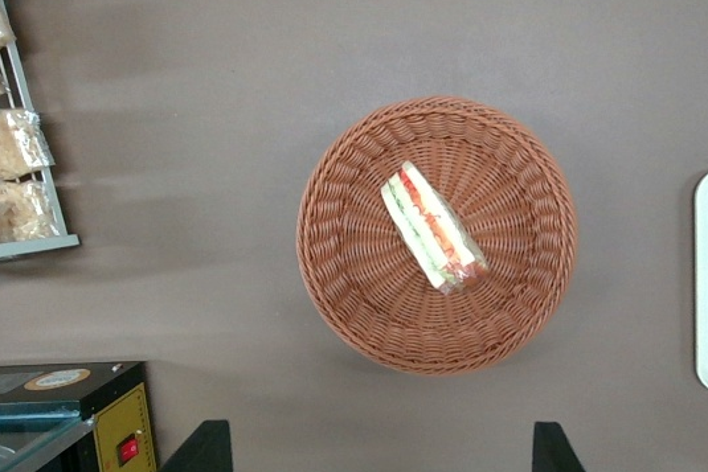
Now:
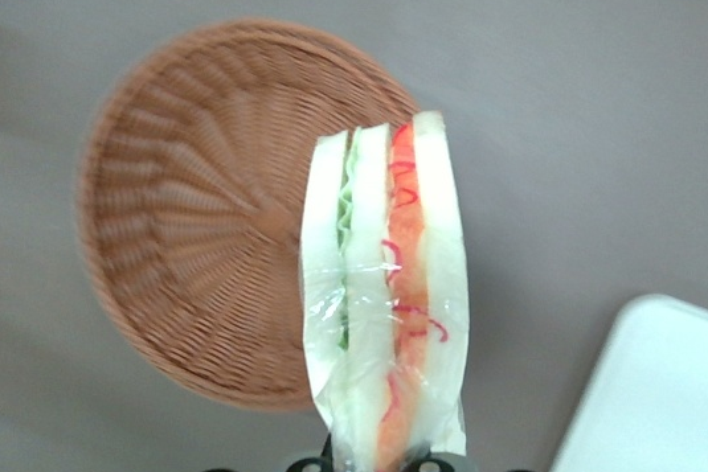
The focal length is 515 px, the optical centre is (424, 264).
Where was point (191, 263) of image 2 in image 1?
[386, 294]
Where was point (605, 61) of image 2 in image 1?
[609, 30]
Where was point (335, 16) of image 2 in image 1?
[414, 83]
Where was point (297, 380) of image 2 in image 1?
[499, 337]
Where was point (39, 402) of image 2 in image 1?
[313, 445]
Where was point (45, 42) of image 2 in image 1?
[225, 191]
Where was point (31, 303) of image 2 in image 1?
[281, 376]
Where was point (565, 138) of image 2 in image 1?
[604, 92]
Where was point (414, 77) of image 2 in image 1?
[485, 99]
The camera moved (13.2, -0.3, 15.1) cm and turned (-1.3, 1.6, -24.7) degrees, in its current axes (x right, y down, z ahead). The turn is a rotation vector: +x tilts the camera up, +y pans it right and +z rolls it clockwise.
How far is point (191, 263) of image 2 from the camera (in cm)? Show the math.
Match in image 1: (386, 294)
Lens distortion: small
Without the rotation = (386, 294) rotated by (1.3, -1.6, 24.7) degrees = (365, 261)
Parallax in x = 365 - 191 = 174 px
Pixels from centre = 365 - 424 = -59 px
Depth = (focal length · move right - pixels from centre · move ahead) / parallax = (515 · 13.2 - (-59) · 15.1) / 174 = (6798 - (-890.9)) / 174 = 7688.9 / 174 = 44.2 cm
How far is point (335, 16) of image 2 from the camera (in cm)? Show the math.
Match in image 1: (414, 83)
Lens distortion: small
Without the rotation = (414, 83) rotated by (1.3, -1.6, 24.7) degrees = (480, 80)
Parallax in x = 480 - 335 = 145 px
Pixels from centre = 480 - 424 = 56 px
Depth = (focal length · move right - pixels from centre · move ahead) / parallax = (515 · 13.2 - 56 · 15.1) / 145 = (6798 - 845.6) / 145 = 5952.4 / 145 = 41.1 cm
